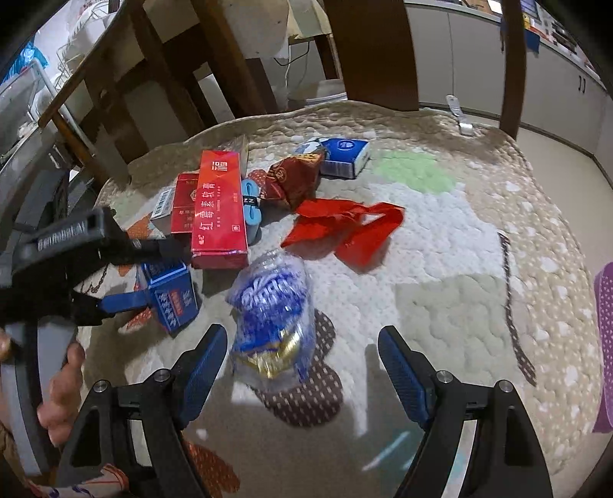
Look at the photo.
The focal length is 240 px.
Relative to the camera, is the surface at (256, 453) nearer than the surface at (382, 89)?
yes
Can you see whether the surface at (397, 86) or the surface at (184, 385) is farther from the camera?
the surface at (397, 86)
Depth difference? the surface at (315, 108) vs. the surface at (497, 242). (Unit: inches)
around 4.7 inches
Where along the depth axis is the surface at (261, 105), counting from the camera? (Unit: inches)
around 10.7 inches
